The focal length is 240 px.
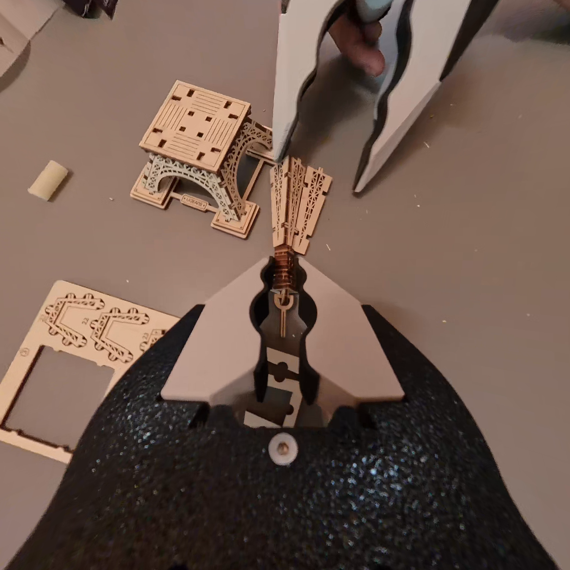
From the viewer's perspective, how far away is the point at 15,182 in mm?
163

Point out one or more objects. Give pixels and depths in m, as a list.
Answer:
- tabletop (447, 277): 0.158 m

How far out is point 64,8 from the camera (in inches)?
7.57

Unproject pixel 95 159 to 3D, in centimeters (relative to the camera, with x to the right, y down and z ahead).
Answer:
(-13.3, -8.8, 16.8)

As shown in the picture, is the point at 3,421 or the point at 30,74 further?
the point at 30,74

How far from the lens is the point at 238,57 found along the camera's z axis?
0.19 metres

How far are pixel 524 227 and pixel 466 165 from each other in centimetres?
5.9

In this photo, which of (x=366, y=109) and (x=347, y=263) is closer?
(x=347, y=263)

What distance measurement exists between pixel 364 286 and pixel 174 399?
0.13 m

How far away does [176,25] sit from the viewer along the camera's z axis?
0.631 ft

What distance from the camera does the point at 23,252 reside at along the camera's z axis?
0.504ft

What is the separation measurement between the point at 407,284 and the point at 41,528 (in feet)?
0.57

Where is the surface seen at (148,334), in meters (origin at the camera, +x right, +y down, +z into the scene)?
(-0.082, 0.030, 0.144)

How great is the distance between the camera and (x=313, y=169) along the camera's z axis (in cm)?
16.4

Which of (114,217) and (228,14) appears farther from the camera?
(228,14)

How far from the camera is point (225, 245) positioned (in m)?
0.16

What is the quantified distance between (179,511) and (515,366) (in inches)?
7.62

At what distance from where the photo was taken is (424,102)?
130 millimetres
